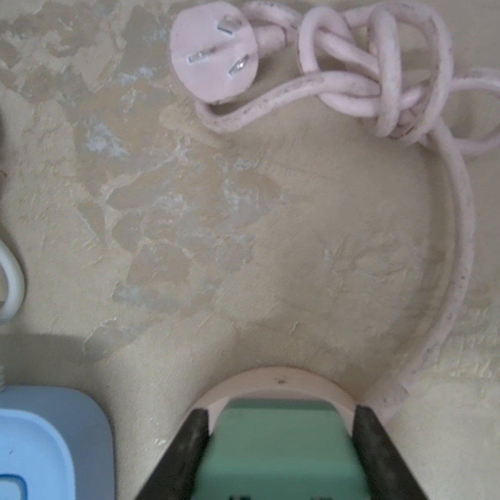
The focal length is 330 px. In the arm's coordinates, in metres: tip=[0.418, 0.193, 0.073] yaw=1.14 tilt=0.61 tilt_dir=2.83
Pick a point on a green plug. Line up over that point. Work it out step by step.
Green plug: at (280, 459)
Going straight down, the gripper lands at: (275, 434)
Offset right in the picture: about 0.003 m
Offset up in the picture: about 0.003 m
Picture right, in the arm's axes = (cos(yaw), sin(yaw)) = (cos(1.14), sin(1.14)) = (0.418, 0.909)
Picture up, in the arm's axes = (-sin(yaw), cos(yaw)) = (-0.909, 0.418)
Move = offset right * picture right + offset up * picture up = 0.003 * (0.418, 0.909) + 0.003 * (-0.909, 0.418) = (-0.001, 0.004) m
New position = tip + move = (0.418, 0.193) + (-0.001, 0.004) = (0.417, 0.197) m
Length of the move = sqrt((-0.001)^2 + 0.004^2) = 0.004 m
Lined up before moving (within 0.02 m)? 0.004 < 0.02, so yes
